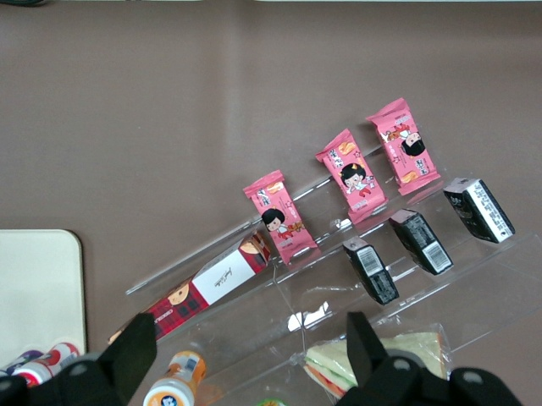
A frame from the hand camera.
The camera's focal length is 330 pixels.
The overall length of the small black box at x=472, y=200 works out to 8.6 cm.
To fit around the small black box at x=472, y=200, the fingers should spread 4.4 cm.
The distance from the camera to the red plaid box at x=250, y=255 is 41.0 cm.
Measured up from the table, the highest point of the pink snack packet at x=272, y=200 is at 6.7 cm.
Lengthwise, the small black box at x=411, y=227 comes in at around 8.4 cm.
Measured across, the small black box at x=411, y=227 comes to 3.4 cm.
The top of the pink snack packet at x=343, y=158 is 6.8 cm above the table.
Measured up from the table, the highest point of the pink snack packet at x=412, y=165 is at 6.8 cm.
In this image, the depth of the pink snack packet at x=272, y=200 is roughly 44.9 cm.
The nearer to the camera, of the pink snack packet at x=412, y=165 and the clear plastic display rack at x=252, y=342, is the pink snack packet.
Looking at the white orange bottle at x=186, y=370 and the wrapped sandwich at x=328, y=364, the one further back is the white orange bottle.
